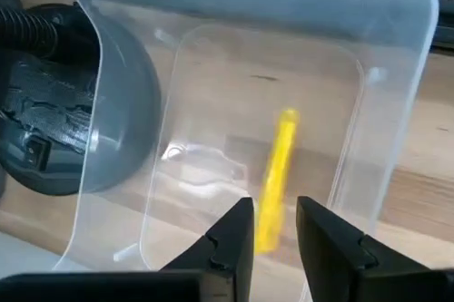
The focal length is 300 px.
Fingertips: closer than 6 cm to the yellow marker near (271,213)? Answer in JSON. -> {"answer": false}
